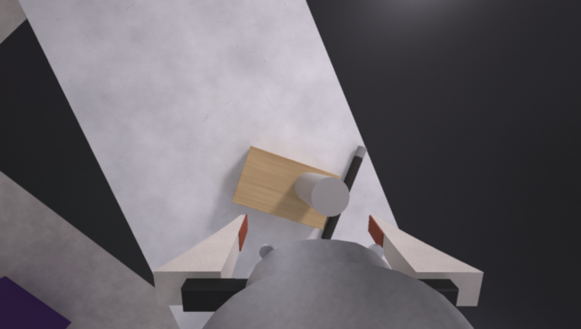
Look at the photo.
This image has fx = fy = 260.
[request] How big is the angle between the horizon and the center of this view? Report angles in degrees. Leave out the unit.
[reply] 82
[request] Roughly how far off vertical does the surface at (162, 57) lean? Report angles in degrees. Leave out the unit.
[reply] 90
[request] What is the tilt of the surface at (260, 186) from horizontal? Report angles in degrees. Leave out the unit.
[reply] 0
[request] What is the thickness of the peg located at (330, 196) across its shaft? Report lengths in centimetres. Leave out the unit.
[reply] 3
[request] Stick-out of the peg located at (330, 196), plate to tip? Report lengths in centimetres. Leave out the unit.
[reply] 7
